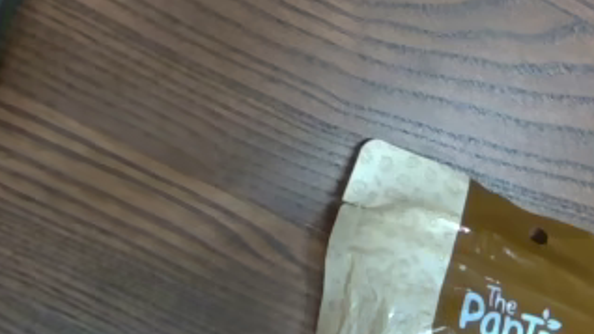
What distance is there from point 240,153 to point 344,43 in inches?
2.29

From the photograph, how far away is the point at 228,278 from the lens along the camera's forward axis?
23.6 centimetres

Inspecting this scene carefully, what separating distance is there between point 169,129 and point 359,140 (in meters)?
0.072

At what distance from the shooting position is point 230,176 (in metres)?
0.235

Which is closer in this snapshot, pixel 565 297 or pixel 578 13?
pixel 565 297

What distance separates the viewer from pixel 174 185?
0.768ft

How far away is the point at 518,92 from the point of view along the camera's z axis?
237mm

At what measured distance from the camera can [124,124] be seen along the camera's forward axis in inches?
9.18

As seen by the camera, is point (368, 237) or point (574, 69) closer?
point (368, 237)

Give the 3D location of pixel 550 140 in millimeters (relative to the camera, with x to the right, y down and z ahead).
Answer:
(102, -10, 238)

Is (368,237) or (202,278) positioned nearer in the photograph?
(368,237)

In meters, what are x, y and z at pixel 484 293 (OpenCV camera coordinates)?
(0.066, 0.045, 0.208)

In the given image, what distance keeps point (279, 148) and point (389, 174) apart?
4.3 cm

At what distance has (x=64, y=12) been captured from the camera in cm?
23.2

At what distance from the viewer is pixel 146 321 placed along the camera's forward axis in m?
0.235

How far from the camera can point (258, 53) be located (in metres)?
0.234

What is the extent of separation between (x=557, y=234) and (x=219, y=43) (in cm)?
15.1

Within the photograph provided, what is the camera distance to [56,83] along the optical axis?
0.762 ft

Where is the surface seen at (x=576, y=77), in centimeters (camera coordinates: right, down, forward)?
(11.2, -3.6, 23.8)

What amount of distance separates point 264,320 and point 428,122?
0.331ft
